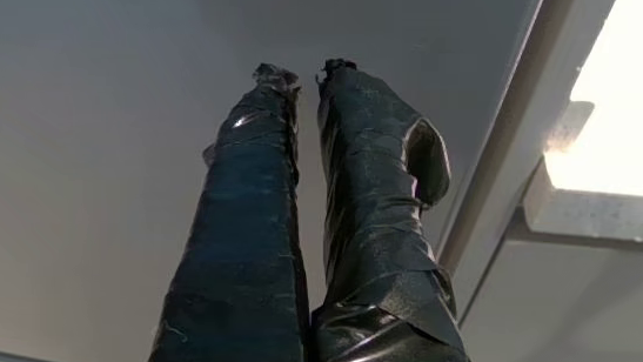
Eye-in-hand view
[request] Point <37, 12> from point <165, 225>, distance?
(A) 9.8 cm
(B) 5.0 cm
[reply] A
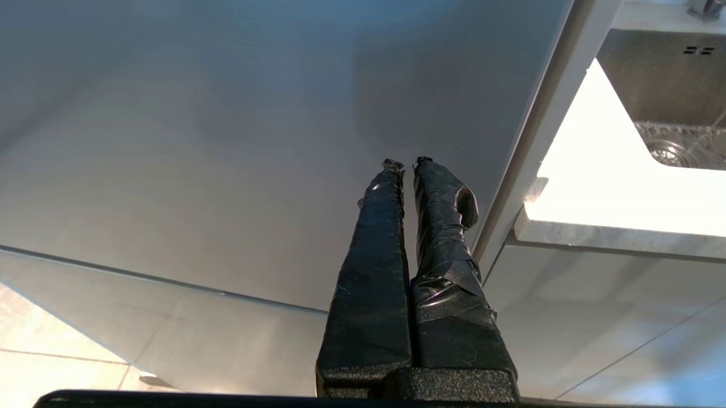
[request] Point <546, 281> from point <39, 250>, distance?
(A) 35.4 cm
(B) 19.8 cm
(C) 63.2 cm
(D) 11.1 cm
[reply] C
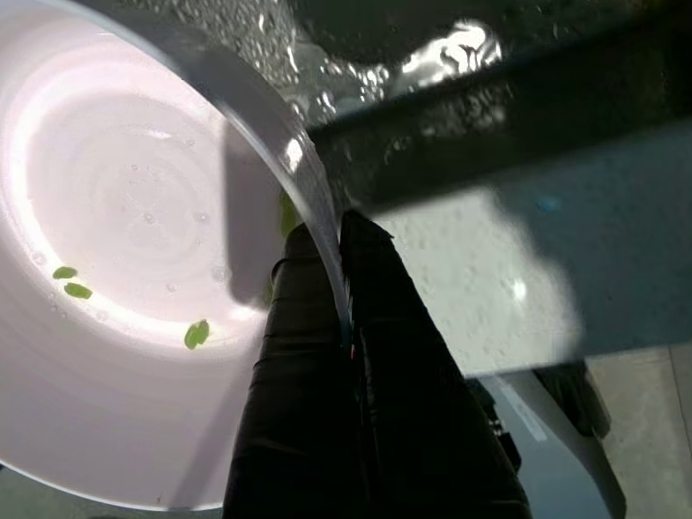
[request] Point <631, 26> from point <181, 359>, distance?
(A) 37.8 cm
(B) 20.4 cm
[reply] A
